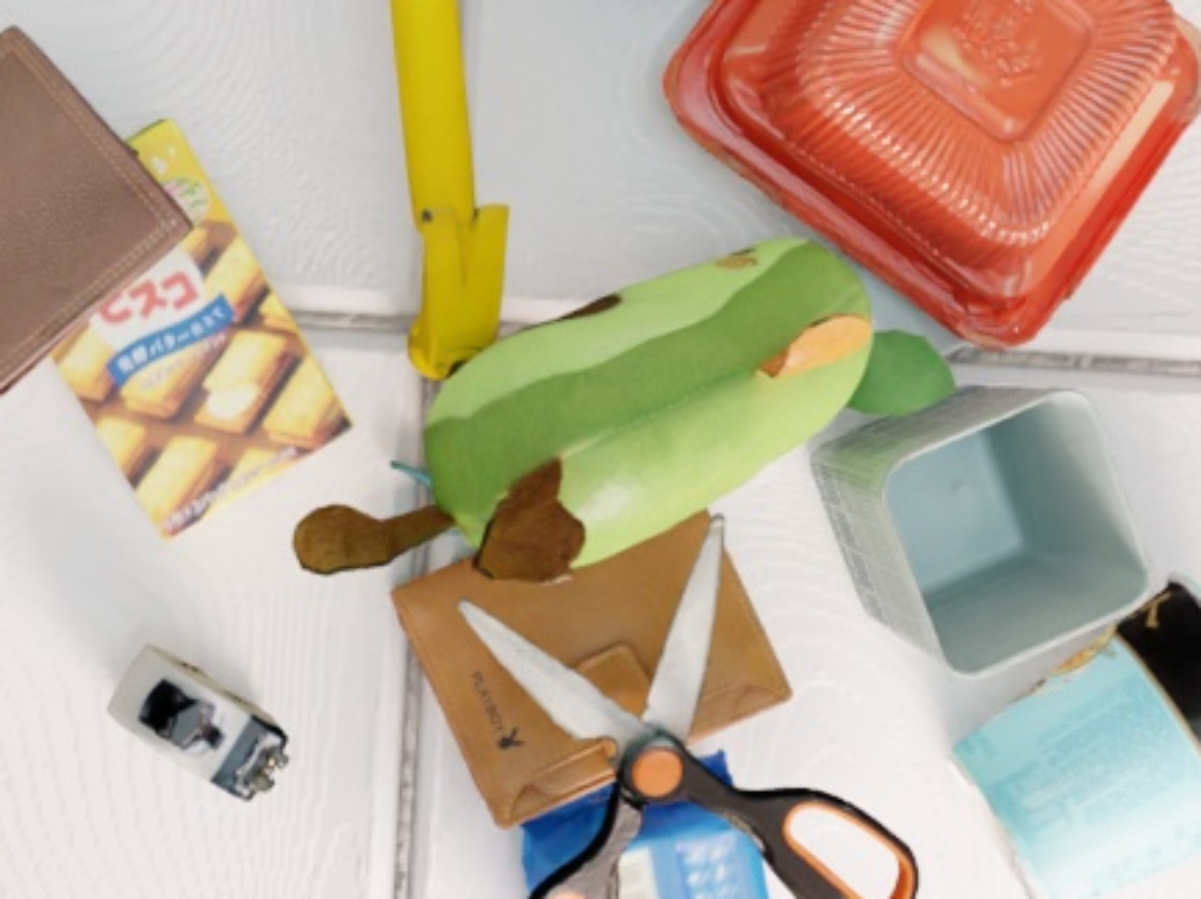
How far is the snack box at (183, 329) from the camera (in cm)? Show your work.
Opposite edges: (132, 137), (319, 450)
Physical span ≈ 14.0 cm
Span in pixels = √((319 − 132)² + (450 − 137)²) = 365 px
Focal length ≈ 2550 px
Depth = focal length × physical span ÷ span in pixels = 2550 × 14.0 ÷ 365 = 97.8 cm
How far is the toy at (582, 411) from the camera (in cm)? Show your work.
Opposite edges: (303, 569), (874, 298)
Physical span ≈ 22.8 cm
Span in pixels = √((874 − 303)² + (569 − 298)²) = 632 px
Depth = focal length × physical span ÷ span in pixels = 2550 × 22.8 ÷ 632 = 92.0 cm
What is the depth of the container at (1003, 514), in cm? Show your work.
Opposite edges: (849, 577), (1116, 480)
Physical span ≈ 11.1 cm
Span in pixels = √((1116 − 849)² + (577 − 480)²) = 284 px
Depth = focal length × physical span ÷ span in pixels = 2550 × 11.1 ÷ 284 = 99.7 cm
